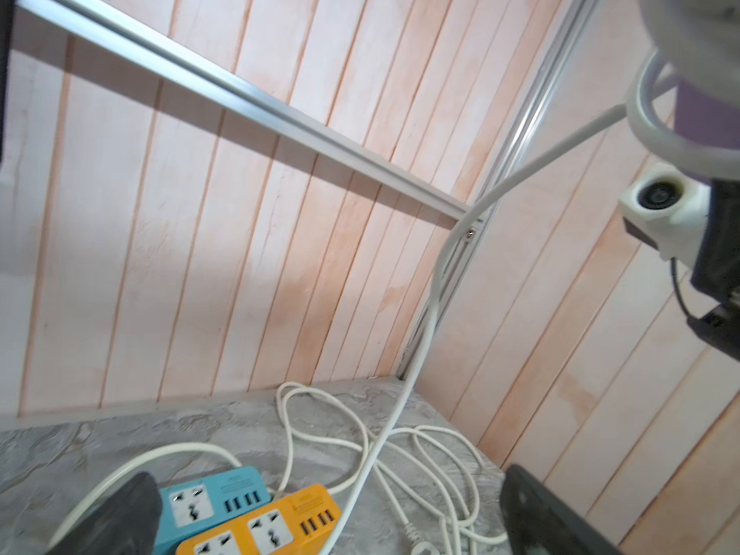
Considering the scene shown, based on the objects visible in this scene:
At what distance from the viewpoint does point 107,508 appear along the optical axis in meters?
0.070

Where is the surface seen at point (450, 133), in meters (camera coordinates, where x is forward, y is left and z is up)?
(0.639, -0.138, 0.239)

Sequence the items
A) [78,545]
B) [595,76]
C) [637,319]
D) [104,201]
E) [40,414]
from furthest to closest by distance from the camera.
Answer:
[595,76] → [637,319] → [40,414] → [104,201] → [78,545]

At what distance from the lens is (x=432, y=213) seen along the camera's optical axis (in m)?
0.699

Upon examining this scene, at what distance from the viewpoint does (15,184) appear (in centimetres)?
28.0

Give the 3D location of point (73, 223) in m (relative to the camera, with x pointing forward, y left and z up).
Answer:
(0.320, 0.304, 0.052)

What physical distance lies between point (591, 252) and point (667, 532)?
1.345 ft

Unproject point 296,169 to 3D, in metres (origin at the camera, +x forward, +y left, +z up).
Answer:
(0.471, 0.105, 0.139)

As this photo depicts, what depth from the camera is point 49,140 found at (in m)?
0.287

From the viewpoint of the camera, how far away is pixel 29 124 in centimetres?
27.5

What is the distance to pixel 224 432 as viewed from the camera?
431 millimetres

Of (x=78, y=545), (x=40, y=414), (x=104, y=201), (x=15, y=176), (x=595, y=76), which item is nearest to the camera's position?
(x=78, y=545)

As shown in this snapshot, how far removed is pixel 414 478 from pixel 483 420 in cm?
27.2

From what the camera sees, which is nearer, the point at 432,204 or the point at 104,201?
the point at 104,201

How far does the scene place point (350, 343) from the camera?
0.688 m

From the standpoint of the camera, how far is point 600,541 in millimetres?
70

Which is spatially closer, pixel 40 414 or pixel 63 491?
pixel 63 491

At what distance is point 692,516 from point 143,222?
0.828m

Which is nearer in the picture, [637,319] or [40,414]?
[40,414]

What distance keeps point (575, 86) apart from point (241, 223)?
2.159 ft

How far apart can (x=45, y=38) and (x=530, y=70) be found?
73.8cm

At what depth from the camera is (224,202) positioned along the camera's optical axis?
0.419 m

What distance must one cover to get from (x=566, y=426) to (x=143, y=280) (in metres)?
0.710
